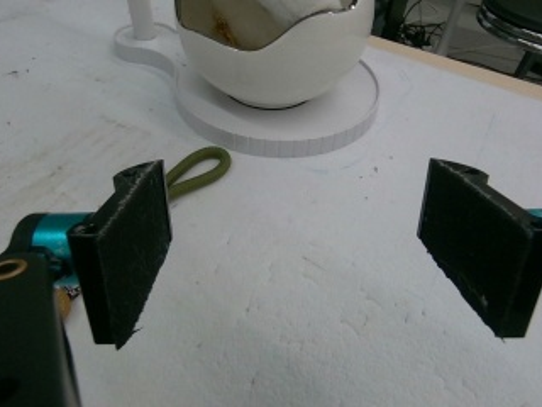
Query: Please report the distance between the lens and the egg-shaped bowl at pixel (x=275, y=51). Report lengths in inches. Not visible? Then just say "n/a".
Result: 8.3
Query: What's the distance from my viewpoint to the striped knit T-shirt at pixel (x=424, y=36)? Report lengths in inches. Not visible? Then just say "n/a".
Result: n/a
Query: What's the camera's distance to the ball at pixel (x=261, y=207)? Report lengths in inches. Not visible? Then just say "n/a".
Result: n/a
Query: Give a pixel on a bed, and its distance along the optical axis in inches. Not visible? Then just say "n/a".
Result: n/a
